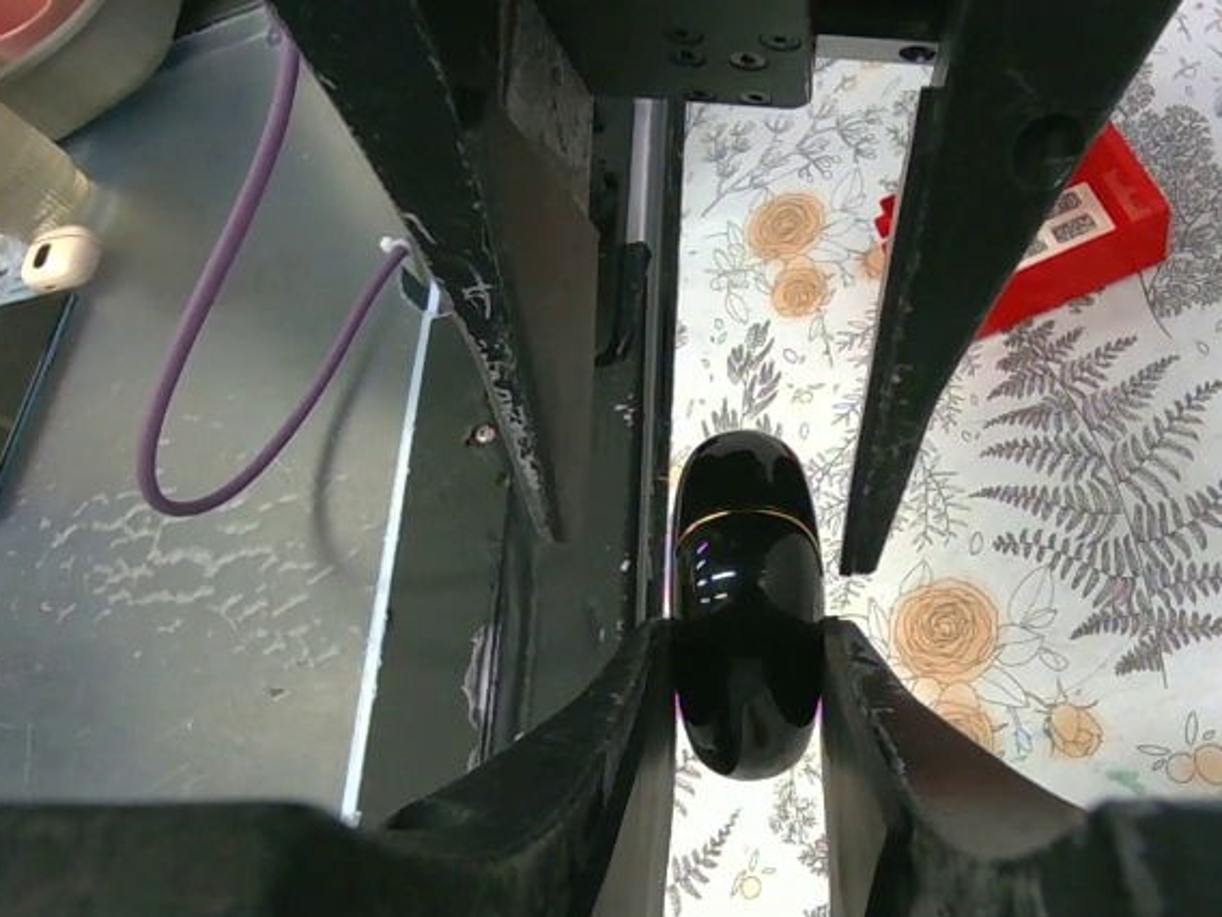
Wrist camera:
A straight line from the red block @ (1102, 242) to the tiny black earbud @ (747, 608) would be 29.2 cm long.
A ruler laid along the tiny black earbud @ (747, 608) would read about 5.4 cm.
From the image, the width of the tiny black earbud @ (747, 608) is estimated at 2.1 cm.
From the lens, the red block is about 35.7 cm away.
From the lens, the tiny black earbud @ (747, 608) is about 12.8 cm away.
